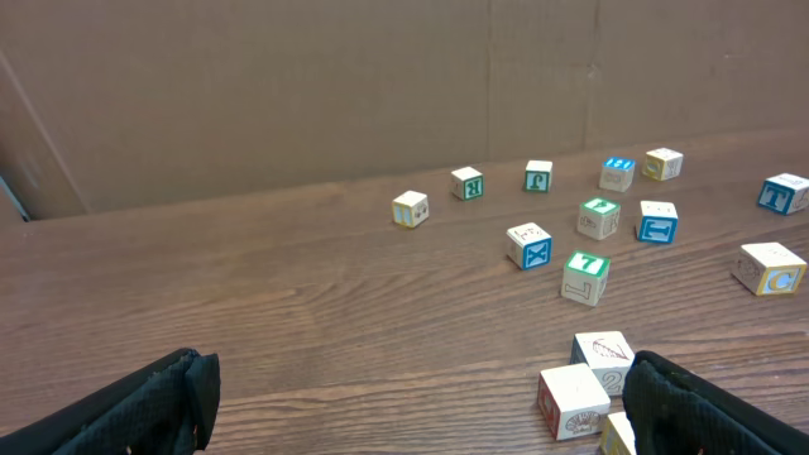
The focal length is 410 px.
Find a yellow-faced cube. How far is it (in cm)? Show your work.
Position in the image: (411, 207)
Edge pixels: (410, 191), (410, 226)
Span in the image = 226 - 191 = 35 px
Real span ~ 4.1 cm
Distance = focal length * real span / span in the image = 410 * 4.1 / 35 = 48.0 cm
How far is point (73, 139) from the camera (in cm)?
59.8
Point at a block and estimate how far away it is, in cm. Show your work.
Position in the image: (767, 269)
Edge pixels: (769, 243), (769, 295)
Span in the image = 295 - 243 = 52 px
Real span ~ 4.2 cm
Distance = focal length * real span / span in the image = 410 * 4.2 / 52 = 33.1 cm
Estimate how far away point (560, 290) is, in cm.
36.0
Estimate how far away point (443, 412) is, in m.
0.270
